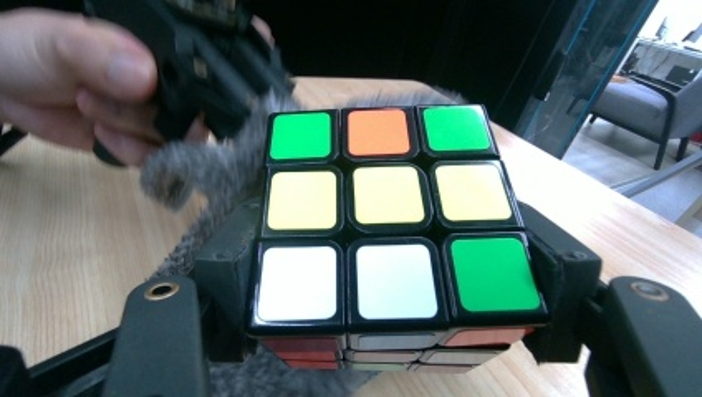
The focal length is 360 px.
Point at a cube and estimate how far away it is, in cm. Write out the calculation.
Pixel: (389, 212)
Edges: (259, 239), (525, 239)
Apparent size = 525 - 259 = 266 px
Physical size ~ 6.0 cm
Depth = focal length * physical size / apparent size = 360 * 6.0 / 266 = 8.1 cm
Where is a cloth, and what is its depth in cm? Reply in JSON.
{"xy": [199, 177], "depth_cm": 14.6}
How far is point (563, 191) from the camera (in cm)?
42.3
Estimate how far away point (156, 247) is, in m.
0.227
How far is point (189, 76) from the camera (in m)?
0.140
